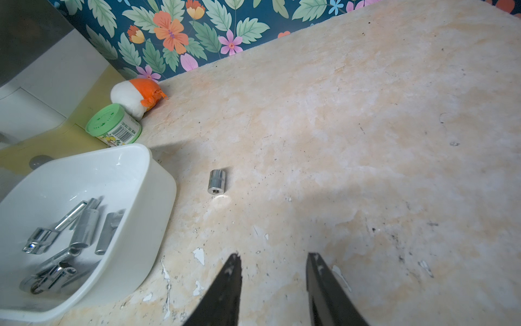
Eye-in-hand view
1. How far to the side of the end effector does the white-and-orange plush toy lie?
left 26.3 centimetres
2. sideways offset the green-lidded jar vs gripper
left 27.7 centimetres
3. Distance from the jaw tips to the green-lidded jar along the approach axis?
24.5 centimetres
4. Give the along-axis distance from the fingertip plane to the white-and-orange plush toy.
31.1 centimetres
